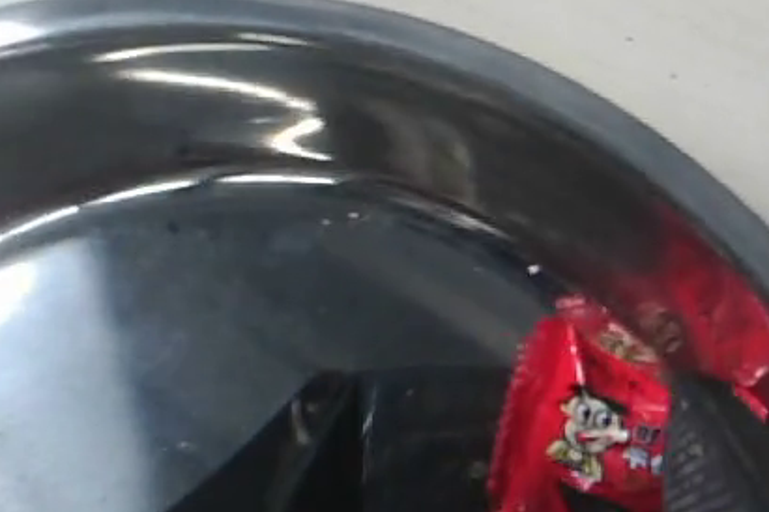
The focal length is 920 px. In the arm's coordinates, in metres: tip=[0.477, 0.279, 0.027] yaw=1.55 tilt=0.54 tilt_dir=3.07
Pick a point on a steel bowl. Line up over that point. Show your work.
Steel bowl: pixel (489, 64)
Where the gripper would land: (510, 422)
Gap right in the picture ≈ -0.005 m
Gap up in the picture ≈ 0.054 m
Picture right, in the arm's axes = (cos(yaw), sin(yaw)) = (cos(1.55), sin(1.55)) = (0.021, 1.000)
Picture up, in the arm's axes = (-sin(yaw), cos(yaw)) = (-1.000, 0.021)
Move = gap right * picture right + gap up * picture up = -0.005 * (0.021, 1.000) + 0.054 * (-1.000, 0.021) = (-0.054, -0.004) m
Target = tip + move = (0.477, 0.279) + (-0.054, -0.004) = (0.423, 0.275) m
Length of the move = sqrt((-0.054)^2 + (-0.004)^2) = 0.054 m
Already lined up (within 0.02 m)? 0.054 >= 0.02, so no
